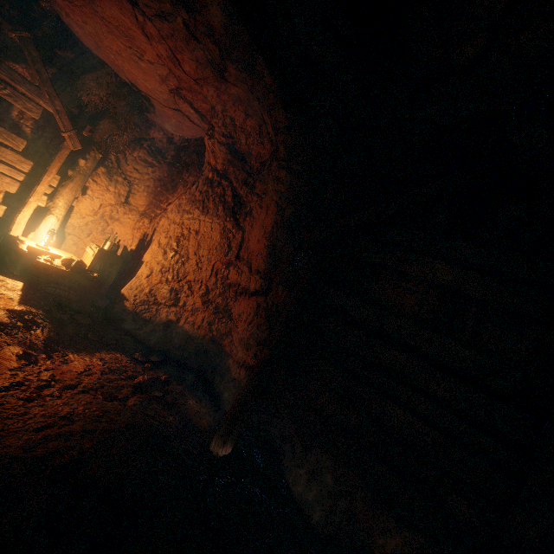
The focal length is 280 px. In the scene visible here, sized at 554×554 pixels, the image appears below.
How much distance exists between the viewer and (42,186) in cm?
562

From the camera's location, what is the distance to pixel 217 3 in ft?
10.3

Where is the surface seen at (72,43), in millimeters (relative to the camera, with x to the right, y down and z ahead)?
(-4027, -4589, 5449)

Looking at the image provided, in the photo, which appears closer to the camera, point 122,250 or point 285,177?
point 285,177

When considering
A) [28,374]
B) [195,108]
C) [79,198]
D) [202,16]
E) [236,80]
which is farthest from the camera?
[79,198]

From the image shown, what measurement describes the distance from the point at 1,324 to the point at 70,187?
3.65m

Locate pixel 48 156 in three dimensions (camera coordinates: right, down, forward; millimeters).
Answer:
(-4791, -2527, 5797)

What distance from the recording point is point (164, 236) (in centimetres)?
591

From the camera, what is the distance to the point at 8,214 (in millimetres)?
5535

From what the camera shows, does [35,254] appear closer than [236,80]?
No

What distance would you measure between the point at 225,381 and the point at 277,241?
2.42 m

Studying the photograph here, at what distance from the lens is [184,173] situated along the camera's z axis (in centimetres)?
695

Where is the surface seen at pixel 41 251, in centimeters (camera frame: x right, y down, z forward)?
(-458, -50, 540)

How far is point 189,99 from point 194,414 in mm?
5635

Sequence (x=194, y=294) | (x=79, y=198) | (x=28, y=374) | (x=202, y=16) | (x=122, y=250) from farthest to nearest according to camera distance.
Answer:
(x=122, y=250) → (x=79, y=198) → (x=194, y=294) → (x=202, y=16) → (x=28, y=374)

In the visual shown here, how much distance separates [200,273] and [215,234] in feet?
2.68

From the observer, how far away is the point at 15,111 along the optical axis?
538cm

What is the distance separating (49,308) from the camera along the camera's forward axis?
14.4 ft

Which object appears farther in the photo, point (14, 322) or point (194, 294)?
point (194, 294)

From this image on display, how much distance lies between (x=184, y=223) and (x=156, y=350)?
257cm

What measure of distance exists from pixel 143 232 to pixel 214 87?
12.9 feet

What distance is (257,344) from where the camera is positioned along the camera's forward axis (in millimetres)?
4238

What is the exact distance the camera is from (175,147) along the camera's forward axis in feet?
24.5
